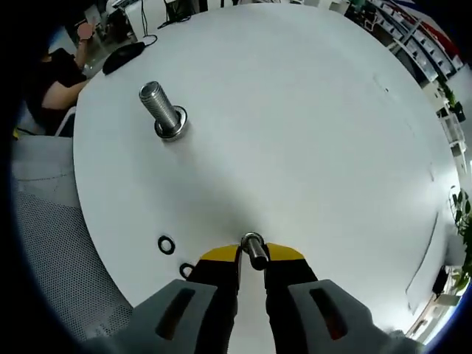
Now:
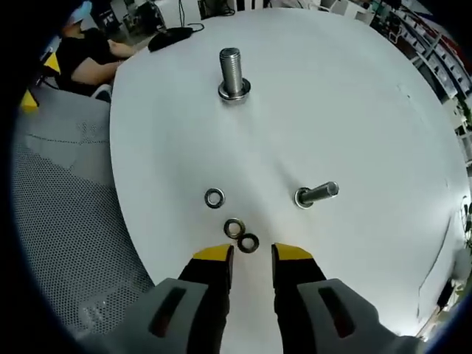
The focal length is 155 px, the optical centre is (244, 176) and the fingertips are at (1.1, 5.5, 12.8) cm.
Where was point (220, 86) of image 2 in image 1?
[156, 123]
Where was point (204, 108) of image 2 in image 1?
[148, 146]
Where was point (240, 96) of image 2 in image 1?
[177, 132]
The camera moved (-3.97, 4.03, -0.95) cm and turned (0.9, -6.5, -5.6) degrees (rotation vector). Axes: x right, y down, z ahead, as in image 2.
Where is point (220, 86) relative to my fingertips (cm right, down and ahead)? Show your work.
Match in image 1: (156, 123)
Lens distortion: too large to triangulate
Depth by eye: about 15.7 cm
Right of the camera: about -2.8 cm
Down from the camera: about -10.5 cm
Offset = (right, down, depth) - fingertips = (-2.8, -10.5, 15.7) - (1.1, 5.5, 12.8) = (-3.9, -16.0, 2.9) cm
Between the fingers? no
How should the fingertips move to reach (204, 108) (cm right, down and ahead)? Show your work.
Match in image 1: (148, 146)
Lens distortion: large, but it has little effect on this depth
Corrected for the turn = (148, 146) rotated by (-0.9, 6.5, 5.6) degrees = (174, 142)
Shift in y = 142 - 108 = 34 px
Pixels from centre = 142 - 176 = -34 px
Depth = (focal length * move down - pixels from centre * move ahead) / shift = (155 * 4.03 - (-34) * (-0.95)) / 34 = (624.65 - 32.3) / 34 = 592.35 / 34 = 17.4 cm
Right of the camera: about -4.9 cm
Down from the camera: about -8.4 cm
Offset = (right, down, depth) - fingertips = (-4.9, -8.4, 17.4) - (1.1, 5.5, 12.8) = (-6.0, -13.9, 4.6) cm
Between the fingers? no
